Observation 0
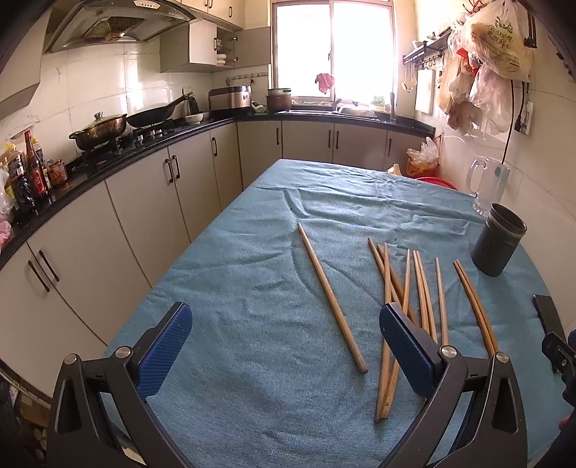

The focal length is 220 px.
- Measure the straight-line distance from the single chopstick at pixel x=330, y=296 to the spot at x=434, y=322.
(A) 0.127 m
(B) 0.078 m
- A
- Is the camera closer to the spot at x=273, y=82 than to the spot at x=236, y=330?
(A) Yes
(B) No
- B
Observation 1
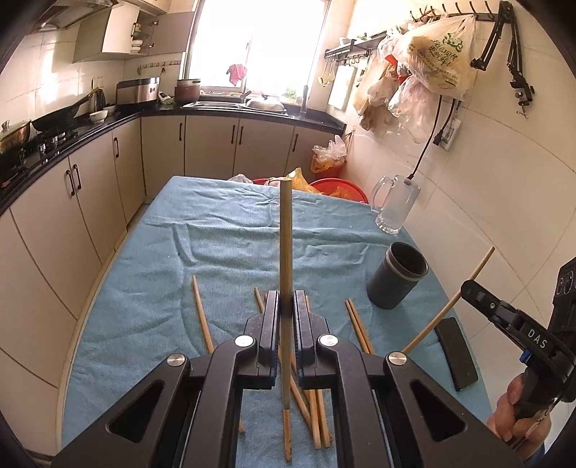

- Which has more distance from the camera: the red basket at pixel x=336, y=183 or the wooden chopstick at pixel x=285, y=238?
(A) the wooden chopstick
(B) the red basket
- B
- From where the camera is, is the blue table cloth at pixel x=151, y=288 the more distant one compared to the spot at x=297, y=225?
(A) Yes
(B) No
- B
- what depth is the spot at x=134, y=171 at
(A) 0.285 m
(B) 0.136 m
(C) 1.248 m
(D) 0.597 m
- C
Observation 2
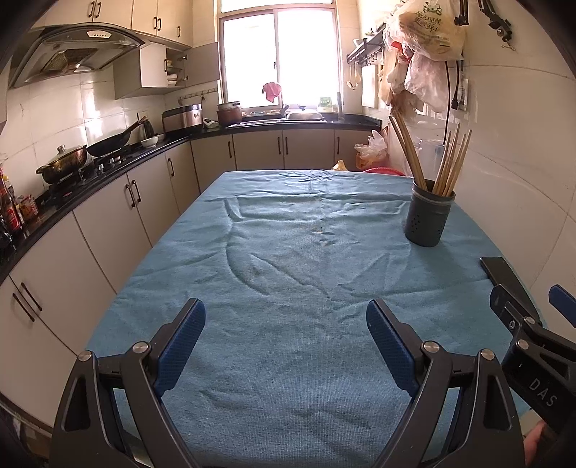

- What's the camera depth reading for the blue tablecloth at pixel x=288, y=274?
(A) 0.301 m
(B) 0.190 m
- A
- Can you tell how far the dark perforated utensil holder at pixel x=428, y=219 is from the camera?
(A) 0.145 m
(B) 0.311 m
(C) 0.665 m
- B
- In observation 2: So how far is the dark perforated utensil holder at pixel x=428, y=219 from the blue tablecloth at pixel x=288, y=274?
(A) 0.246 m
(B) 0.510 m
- A
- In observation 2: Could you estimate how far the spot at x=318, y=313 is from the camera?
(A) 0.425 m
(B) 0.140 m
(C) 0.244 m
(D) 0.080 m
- C
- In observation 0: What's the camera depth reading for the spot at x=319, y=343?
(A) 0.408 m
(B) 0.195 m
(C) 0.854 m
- B
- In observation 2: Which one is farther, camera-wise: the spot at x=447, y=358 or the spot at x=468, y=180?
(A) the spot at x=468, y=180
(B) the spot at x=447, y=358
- A
